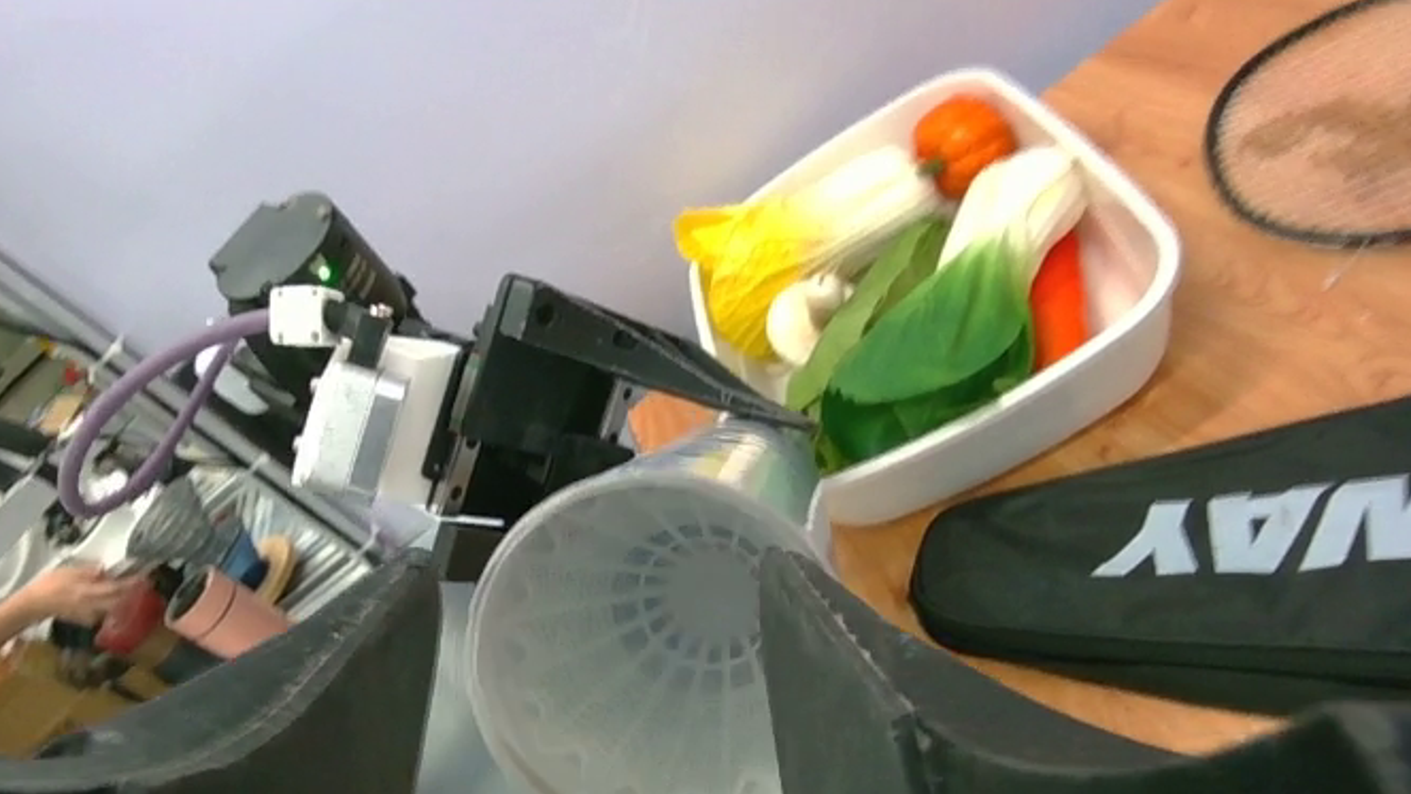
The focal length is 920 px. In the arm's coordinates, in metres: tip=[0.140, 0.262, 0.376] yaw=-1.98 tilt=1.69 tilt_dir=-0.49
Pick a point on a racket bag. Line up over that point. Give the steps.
Racket bag: pixel (1265, 569)
Where the gripper would land: (700, 689)
Offset right in the picture ≈ 0.136 m
Offset up in the picture ≈ 0.180 m
Picture right, in the arm's axes = (cos(yaw), sin(yaw)) = (cos(-1.98), sin(-1.98)) = (-0.398, -0.917)
Picture up, in the arm's axes = (-sin(yaw), cos(yaw)) = (0.917, -0.398)
Move = offset right × picture right + offset up × picture up = 0.136 × (-0.398, -0.917) + 0.180 × (0.917, -0.398) = (0.111, -0.196) m
Goal = tip + move = (0.140, 0.262) + (0.111, -0.196) = (0.251, 0.066) m
Distance to move = √(0.111² + (-0.196)²) = 0.225 m
Lined up to begin with (within 0.02 m)? 0.225 ≥ 0.02, so no
